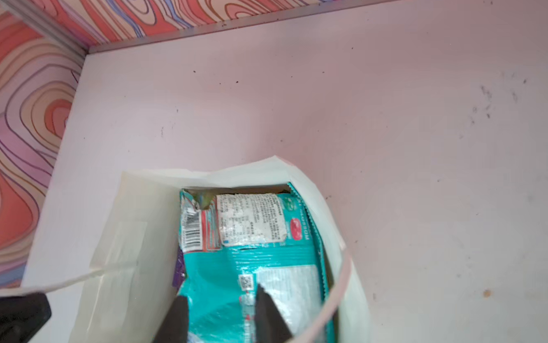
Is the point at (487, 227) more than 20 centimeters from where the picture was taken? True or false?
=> true
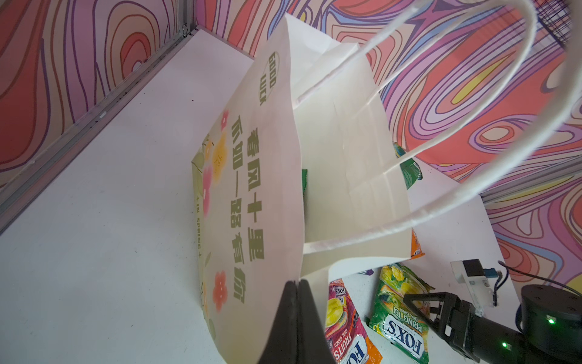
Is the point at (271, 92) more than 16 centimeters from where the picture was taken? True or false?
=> false
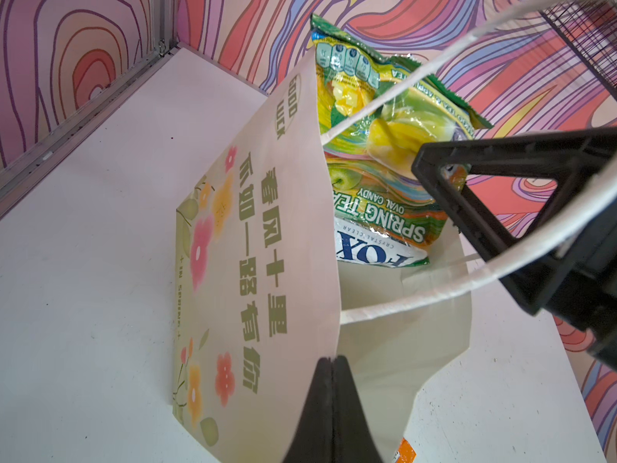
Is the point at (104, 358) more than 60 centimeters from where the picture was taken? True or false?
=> false
